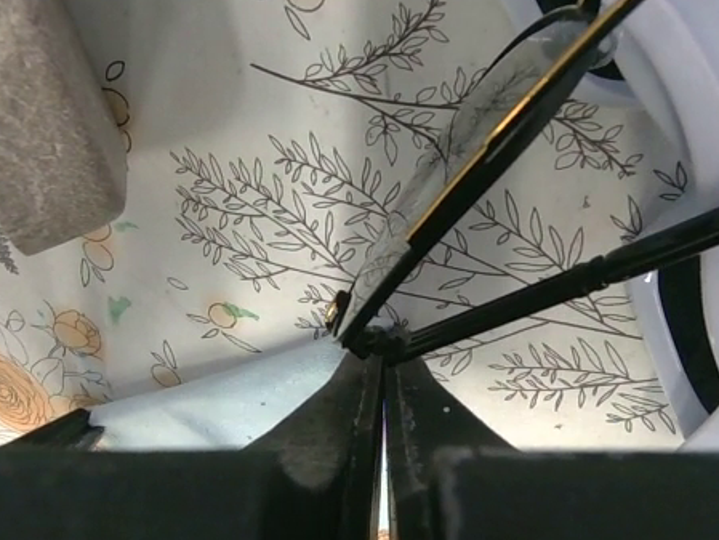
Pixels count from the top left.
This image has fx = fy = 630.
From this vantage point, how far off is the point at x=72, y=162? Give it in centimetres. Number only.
9.1
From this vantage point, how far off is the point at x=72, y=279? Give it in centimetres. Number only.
18.5
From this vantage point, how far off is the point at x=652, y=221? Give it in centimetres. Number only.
11.5
